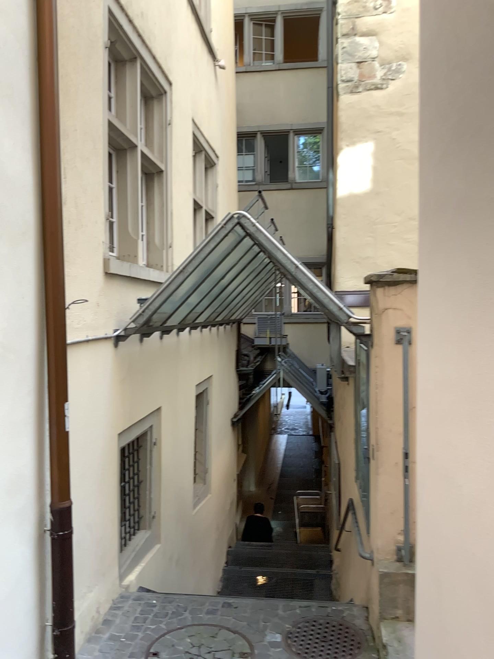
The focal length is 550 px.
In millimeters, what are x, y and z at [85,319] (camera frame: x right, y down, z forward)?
(-1035, -53, 3473)

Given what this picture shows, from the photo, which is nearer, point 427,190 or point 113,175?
point 427,190

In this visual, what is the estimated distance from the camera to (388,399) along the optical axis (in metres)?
3.38

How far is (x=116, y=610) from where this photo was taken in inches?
149

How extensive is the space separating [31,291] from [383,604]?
9.20ft

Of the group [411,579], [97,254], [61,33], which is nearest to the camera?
[61,33]

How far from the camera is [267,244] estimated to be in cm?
382

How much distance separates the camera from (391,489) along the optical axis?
11.3ft

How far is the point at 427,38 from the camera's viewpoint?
6.05ft

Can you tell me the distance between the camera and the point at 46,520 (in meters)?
2.69

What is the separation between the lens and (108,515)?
3.84m

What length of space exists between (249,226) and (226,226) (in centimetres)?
18

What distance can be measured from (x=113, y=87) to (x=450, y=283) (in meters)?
3.48

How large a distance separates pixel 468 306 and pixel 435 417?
1.74ft

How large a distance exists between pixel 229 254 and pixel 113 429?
1619mm

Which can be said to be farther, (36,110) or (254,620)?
(254,620)

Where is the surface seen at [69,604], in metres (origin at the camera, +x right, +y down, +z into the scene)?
(-0.96, 1.49, 2.94)

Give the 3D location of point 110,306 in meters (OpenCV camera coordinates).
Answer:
(-0.98, -0.15, 3.91)

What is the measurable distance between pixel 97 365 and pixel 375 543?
2146mm

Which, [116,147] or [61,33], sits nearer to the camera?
[61,33]

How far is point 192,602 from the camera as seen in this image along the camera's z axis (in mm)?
3916

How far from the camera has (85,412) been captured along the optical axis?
3492 millimetres

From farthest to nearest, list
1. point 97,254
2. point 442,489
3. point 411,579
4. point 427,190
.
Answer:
point 97,254 > point 411,579 > point 427,190 > point 442,489
